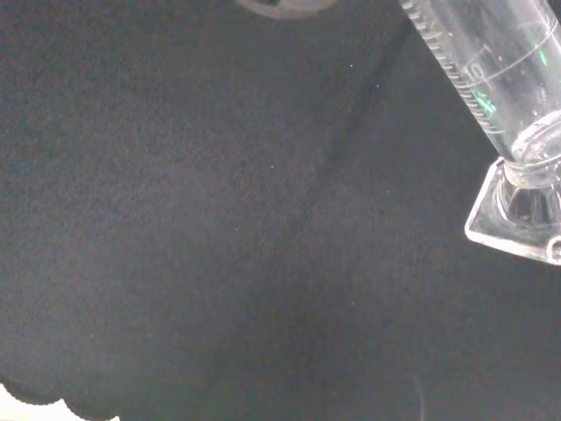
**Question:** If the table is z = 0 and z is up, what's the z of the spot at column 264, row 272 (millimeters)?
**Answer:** About 0 millimeters.

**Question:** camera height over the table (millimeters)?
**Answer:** About 292 millimeters.

